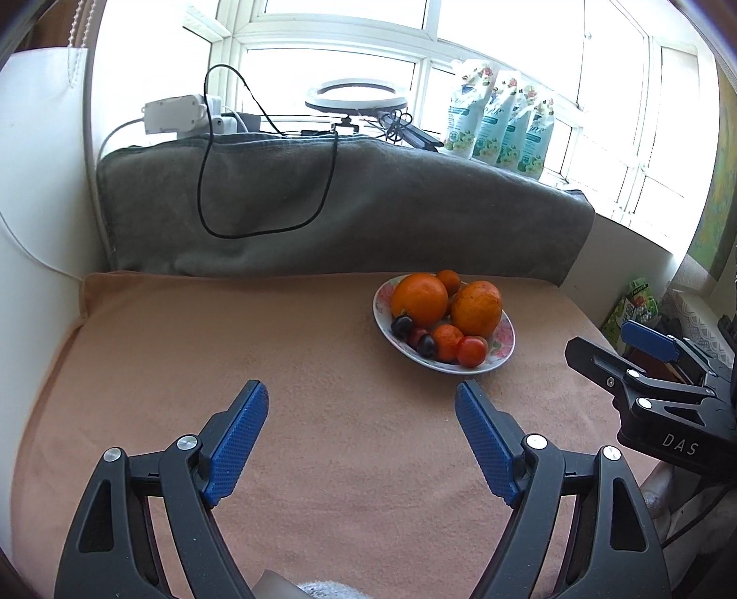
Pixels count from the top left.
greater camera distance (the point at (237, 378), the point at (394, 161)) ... the point at (394, 161)
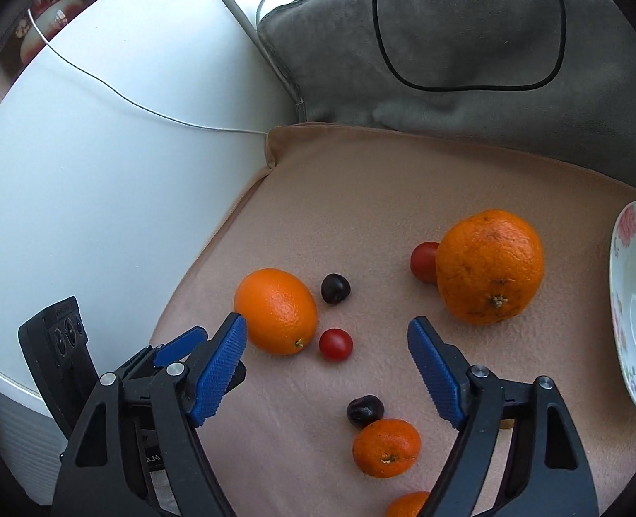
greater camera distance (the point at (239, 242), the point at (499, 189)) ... the point at (239, 242)
